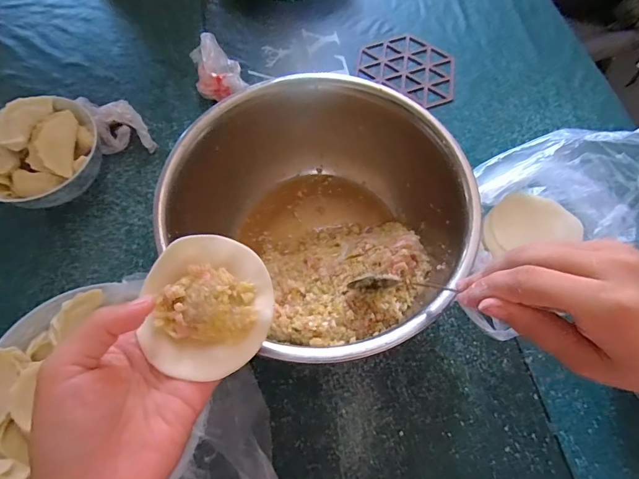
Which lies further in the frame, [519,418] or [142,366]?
[519,418]

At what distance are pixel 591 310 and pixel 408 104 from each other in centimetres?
23.7

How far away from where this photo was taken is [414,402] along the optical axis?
0.356 metres

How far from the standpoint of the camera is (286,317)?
324 mm

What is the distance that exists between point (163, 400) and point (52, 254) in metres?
0.298

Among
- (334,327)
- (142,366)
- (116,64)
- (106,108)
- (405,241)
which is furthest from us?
(116,64)

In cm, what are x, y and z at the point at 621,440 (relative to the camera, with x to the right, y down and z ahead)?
(26.0, 17.3, 34.0)

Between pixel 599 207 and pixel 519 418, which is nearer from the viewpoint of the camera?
pixel 519 418

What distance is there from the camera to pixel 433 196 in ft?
1.229

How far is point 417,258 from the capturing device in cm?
35.8

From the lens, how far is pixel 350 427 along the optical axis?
1.143ft

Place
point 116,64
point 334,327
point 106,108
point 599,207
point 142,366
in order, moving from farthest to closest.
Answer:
point 116,64
point 106,108
point 599,207
point 334,327
point 142,366

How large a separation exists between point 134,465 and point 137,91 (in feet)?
1.507

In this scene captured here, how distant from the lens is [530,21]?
0.545m

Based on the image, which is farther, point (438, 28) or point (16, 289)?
point (438, 28)

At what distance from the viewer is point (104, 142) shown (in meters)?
0.454

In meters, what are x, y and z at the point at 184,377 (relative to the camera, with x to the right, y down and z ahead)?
(-0.074, 0.076, 0.217)

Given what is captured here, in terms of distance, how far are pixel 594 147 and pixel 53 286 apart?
558 mm

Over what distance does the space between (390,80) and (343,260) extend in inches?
10.53

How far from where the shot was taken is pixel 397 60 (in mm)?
520

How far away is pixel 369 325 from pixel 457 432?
0.125 metres

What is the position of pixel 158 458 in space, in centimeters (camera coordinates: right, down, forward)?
(-8.0, 10.9, 19.6)

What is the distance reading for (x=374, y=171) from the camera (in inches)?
16.60
